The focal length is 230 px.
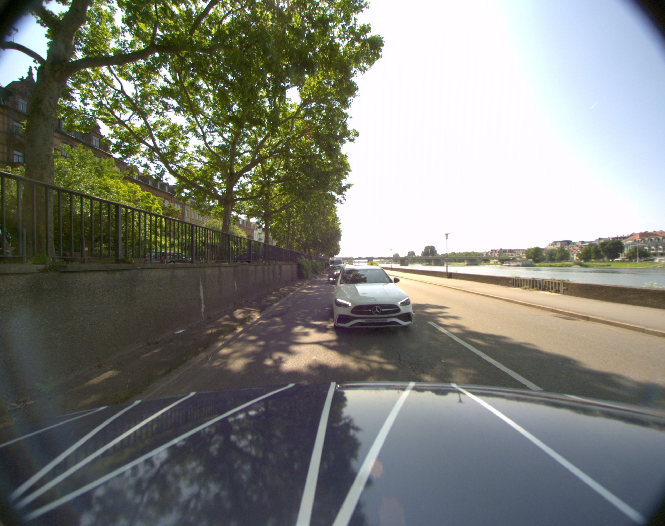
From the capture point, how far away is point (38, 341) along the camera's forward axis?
270 centimetres

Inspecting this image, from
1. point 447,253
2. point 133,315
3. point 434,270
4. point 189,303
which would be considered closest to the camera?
point 133,315

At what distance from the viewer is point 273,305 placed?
845cm

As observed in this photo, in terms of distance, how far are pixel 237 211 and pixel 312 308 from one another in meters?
19.1

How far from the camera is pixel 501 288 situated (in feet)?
45.2

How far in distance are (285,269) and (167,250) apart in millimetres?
10635

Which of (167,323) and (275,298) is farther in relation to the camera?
(275,298)

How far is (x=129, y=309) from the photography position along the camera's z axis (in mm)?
3875

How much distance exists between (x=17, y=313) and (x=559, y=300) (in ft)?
47.8

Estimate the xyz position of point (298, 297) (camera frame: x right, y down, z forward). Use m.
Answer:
(-1.81, 1.59, 11.83)

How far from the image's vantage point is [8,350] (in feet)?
8.07

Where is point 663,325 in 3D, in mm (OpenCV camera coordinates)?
(8329, 1503, 5905)

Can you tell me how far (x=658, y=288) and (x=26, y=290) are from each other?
1564cm

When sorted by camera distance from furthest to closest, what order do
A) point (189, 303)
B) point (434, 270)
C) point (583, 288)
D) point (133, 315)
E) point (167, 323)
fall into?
point (434, 270)
point (583, 288)
point (189, 303)
point (167, 323)
point (133, 315)

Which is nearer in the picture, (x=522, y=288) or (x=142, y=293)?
(x=142, y=293)

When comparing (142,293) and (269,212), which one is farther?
(269,212)

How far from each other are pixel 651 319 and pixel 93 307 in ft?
41.5

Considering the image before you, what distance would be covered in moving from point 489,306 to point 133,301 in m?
10.6

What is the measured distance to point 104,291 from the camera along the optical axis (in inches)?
137

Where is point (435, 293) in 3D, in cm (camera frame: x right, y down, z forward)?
(547, 150, 1258)

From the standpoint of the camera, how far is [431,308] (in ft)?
27.2

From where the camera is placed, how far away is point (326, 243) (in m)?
50.1

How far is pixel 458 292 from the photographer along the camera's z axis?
13.1 m
